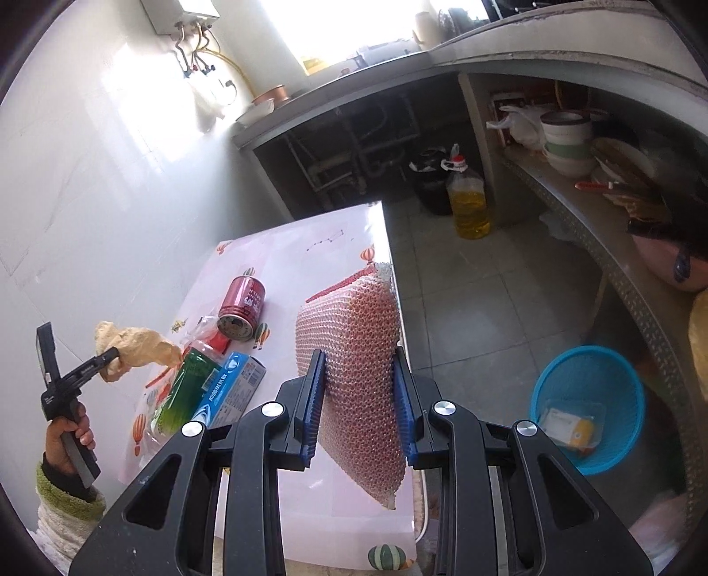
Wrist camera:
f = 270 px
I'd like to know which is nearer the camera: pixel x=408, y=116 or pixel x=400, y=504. pixel x=400, y=504
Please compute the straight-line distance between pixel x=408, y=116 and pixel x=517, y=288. 0.982 m
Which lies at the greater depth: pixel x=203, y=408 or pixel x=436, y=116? pixel x=436, y=116
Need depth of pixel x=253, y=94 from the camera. 1.230 m
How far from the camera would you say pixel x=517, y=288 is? 0.797 m
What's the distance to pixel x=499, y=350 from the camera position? 0.687 m
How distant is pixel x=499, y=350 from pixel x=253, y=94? 1.797 m
